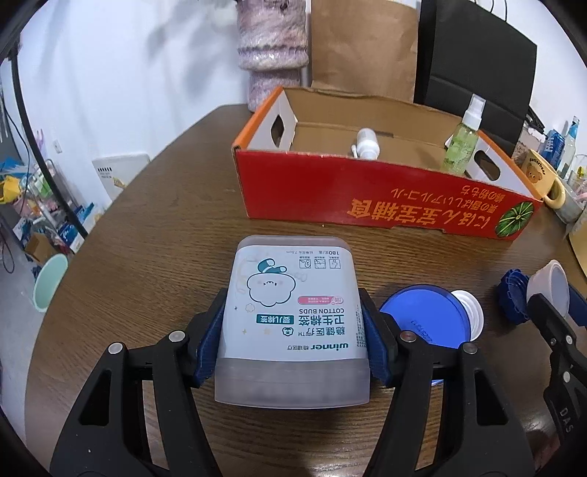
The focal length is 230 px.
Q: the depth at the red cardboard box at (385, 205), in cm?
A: Approx. 16.7 centimetres
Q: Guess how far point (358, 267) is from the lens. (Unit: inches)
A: Approx. 6.5 inches
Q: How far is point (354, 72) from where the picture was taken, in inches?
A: Approx. 12.8 inches
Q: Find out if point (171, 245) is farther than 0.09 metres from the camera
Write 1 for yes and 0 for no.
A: 1
